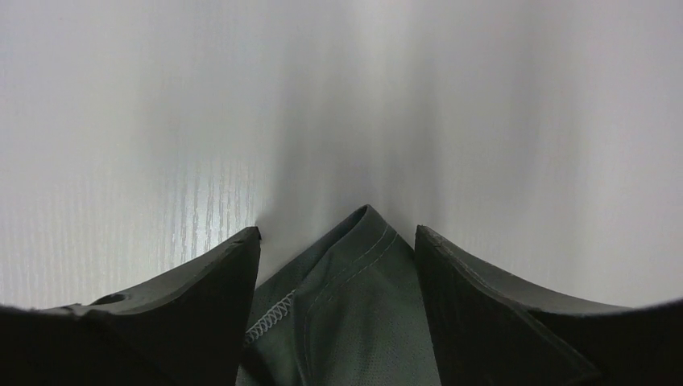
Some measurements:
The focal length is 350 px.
**Question:** Looking at this photo, is the grey shirt at (353, 305) farther from the camera than the point at (246, 250)?
A: No
B: Yes
**Answer:** B

**Question:** From the camera, how far is the point at (47, 282)?
A: 15.3 cm
B: 7.2 cm
C: 1.6 cm
D: 3.3 cm
**Answer:** A

**Question:** Tell me the distance from the viewpoint to the point at (134, 20).
A: 29.8 cm
B: 14.4 cm
C: 7.0 cm
**Answer:** B

**Question:** Camera distance of the point at (645, 118)?
A: 23.7 cm
B: 15.5 cm
**Answer:** B

**Question:** Depth estimate for the point at (433, 79), please.
A: 21.9 cm
B: 15.0 cm
**Answer:** B

**Question:** Is distance camera to the point at (437, 158) smaller than 10 cm?
A: No
B: Yes
**Answer:** A

**Question:** Range to the point at (506, 222)?
A: 15.7 cm
B: 9.7 cm
**Answer:** A

**Question:** how far apart the grey shirt at (353, 305) and the point at (506, 222)
A: 7.8 cm
B: 4.2 cm
**Answer:** A

